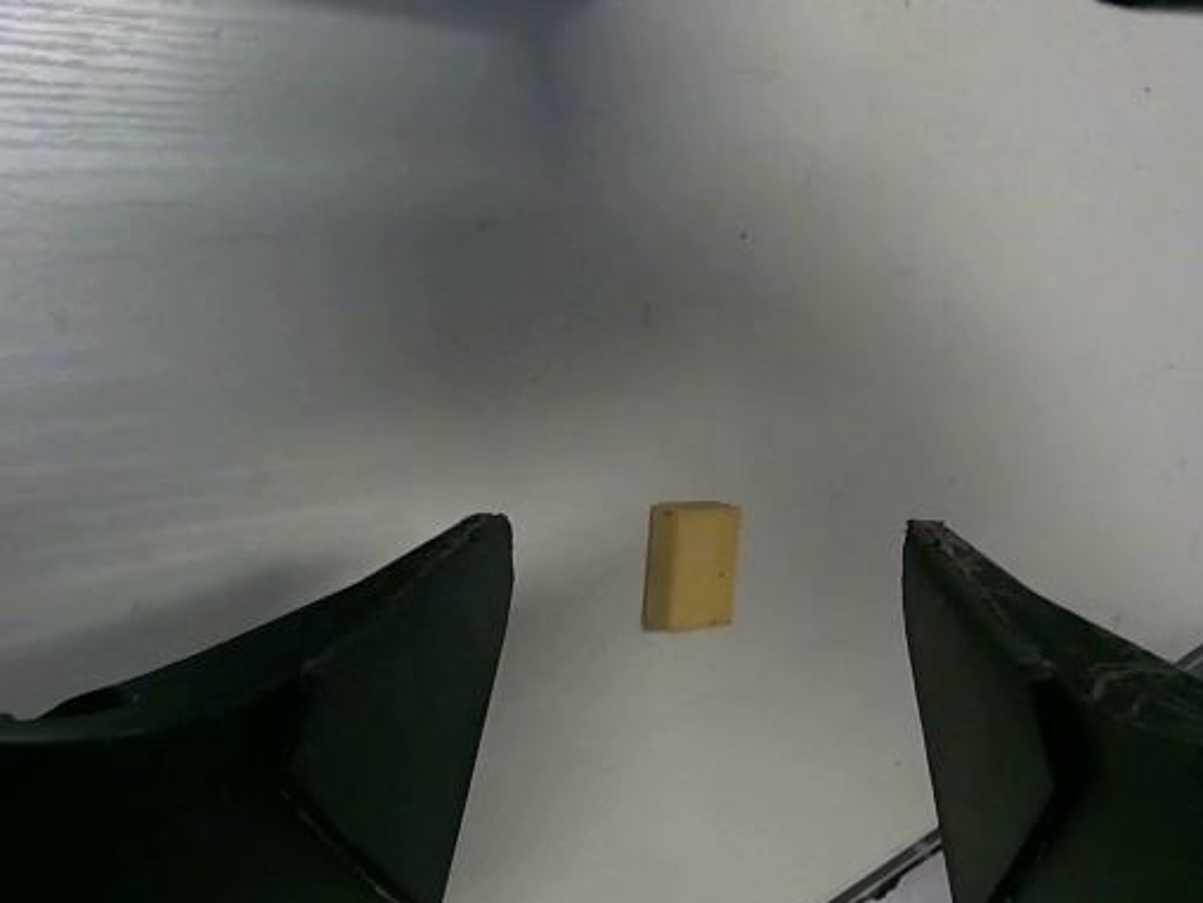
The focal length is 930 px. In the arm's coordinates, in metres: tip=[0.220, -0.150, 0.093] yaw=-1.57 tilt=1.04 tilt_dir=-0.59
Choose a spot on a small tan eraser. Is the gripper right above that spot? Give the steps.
Small tan eraser: pixel (693, 537)
Where the gripper would land: (464, 484)
Offset right in the image ≈ 0.057 m
Offset up in the image ≈ -0.018 m
Image right, in the arm's axes = (cos(yaw), sin(yaw)) = (cos(-1.57), sin(-1.57)) = (0.001, -1.000)
Image up, in the arm's axes = (-sin(yaw), cos(yaw)) = (1.000, 0.001)
Move = offset right * image right + offset up * image up = 0.057 * (0.001, -1.000) + (-0.018) * (1.000, 0.001) = (-0.018, -0.057) m
New position = tip + move = (0.220, -0.150) + (-0.018, -0.057) = (0.202, -0.207) m
Length of the move = sqrt((-0.018)^2 + (-0.057)^2) = 0.060 m
Lined up (within 0.02 m)? 0.060 >= 0.02, so no
